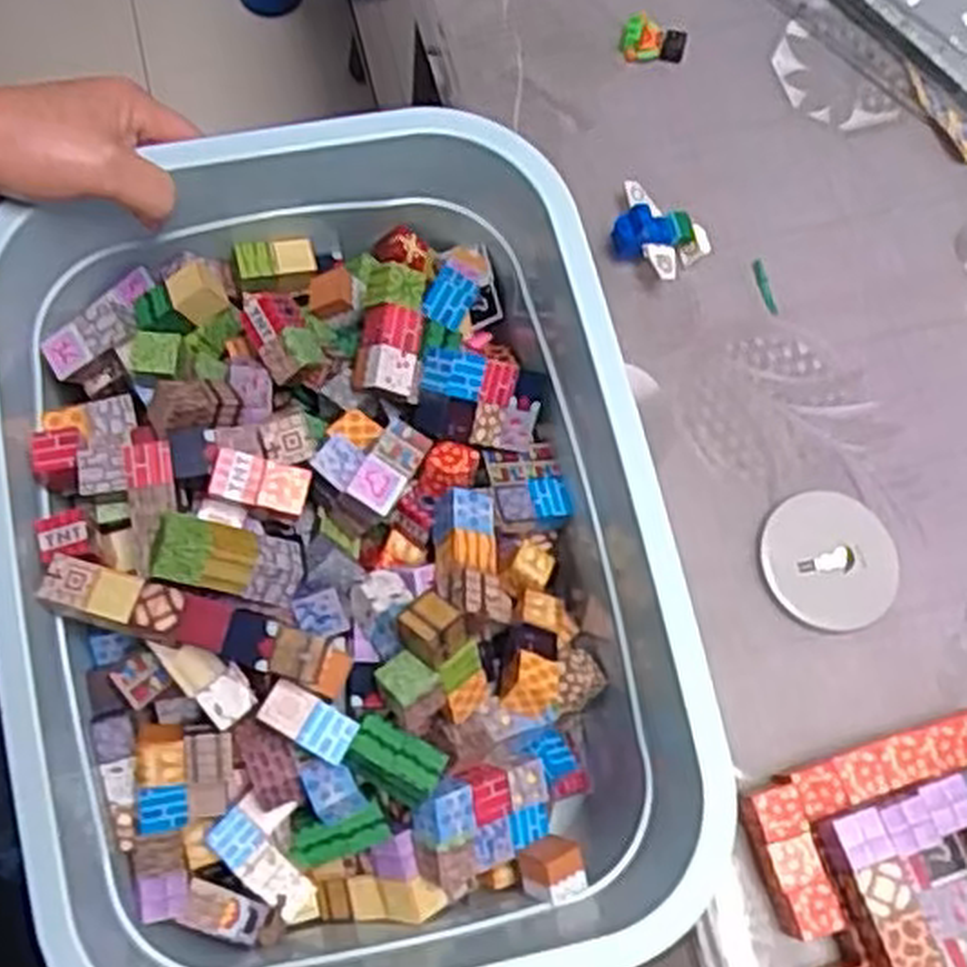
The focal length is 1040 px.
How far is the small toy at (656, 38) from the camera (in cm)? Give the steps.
Edge pixels: (619, 40), (687, 40)
Real size ~ 3.9 cm
Apparent size = 687 - 619 = 68 px
Depth = focal length * real size / apparent size = 1040 * 3.9 / 68 = 59.6 cm
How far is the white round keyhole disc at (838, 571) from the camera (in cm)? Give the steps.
Edge pixels: (830, 491), (831, 634)
Real size ~ 6.9 cm
Apparent size = sqrt((831 - 830)**2 + (634 - 491)**2) = 143 px
Depth = focal length * real size / apparent size = 1040 * 6.9 / 143 = 50.2 cm
